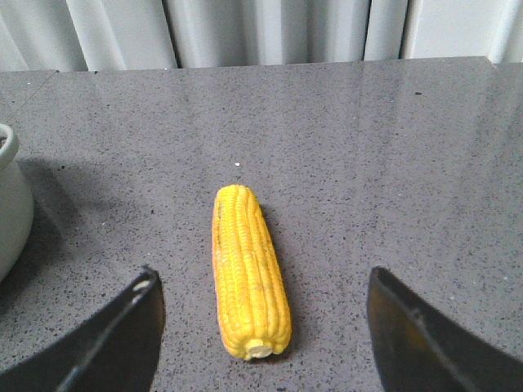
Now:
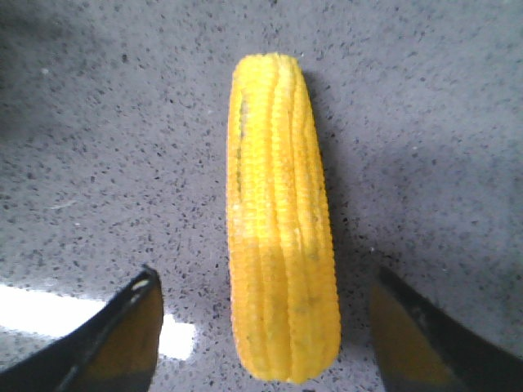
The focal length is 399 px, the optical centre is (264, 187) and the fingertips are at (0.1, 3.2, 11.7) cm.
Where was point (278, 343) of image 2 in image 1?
[245, 308]
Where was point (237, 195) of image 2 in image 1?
[218, 246]
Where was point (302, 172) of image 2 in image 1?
[254, 228]
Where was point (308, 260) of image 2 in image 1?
[261, 268]
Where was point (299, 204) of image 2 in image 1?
[254, 242]
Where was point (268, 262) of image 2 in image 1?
[237, 268]
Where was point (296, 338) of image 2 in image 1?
[256, 304]
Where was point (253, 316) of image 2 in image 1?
[230, 299]
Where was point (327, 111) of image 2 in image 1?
[274, 221]
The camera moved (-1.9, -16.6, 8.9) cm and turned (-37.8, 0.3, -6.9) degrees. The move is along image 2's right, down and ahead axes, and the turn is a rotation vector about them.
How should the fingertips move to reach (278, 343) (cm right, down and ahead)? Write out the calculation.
Same point in image 1: (245, 308)
Lens distortion: small
Corrected for the turn = (245, 308) rotated by (37.8, -0.3, 6.9) degrees = (244, 32)
Shift in y = 32 - 343 = -311 px
Pixels from centre = 32 - 187 = -155 px
Depth = (focal length * move down - pixels from centre * move ahead) / shift = (399 * (-16.6) - (-155) * 8.9) / (-311) = (-6623.4 - (-1379.5)) / (-311) = -5243.9 / (-311) = 16.9 cm
Right of the camera = (x - centre x) * depth / focal length = (278 - 264) * 16.9 / 399 = 0.6 cm
Down from the camera = (y - centre y) * depth / focal length = (343 - 187) * 16.9 / 399 = 6.6 cm
Offset = (right, down, depth) - fingertips = (0.6, 6.6, 16.9) - (0.1, 3.2, 11.7) = (0.5, 3.4, 5.2) cm
Between the fingers? no
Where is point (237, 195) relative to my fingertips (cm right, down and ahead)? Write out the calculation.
Same point in image 1: (218, 246)
Lens distortion: small
Corrected for the turn = (218, 246) rotated by (37.8, -0.3, 6.9) degrees = (219, -45)
Shift in y = -45 - 195 = -240 px
Pixels from centre = -45 - 187 = -232 px
Depth = (focal length * move down - pixels from centre * move ahead) / shift = (399 * (-16.6) - (-232) * 8.9) / (-240) = (-6623.4 - (-2064.8)) / (-240) = -4558.6 / (-240) = 19.0 cm
Right of the camera = (x - centre x) * depth / focal length = (237 - 264) * 19.0 / 399 = -1.3 cm
Down from the camera = (y - centre y) * depth / focal length = (195 - 187) * 19.0 / 399 = 0.4 cm
Offset = (right, down, depth) - fingertips = (-1.3, 0.4, 19.0) - (0.1, 3.2, 11.7) = (-1.4, -2.8, 7.3) cm
Between the fingers? no
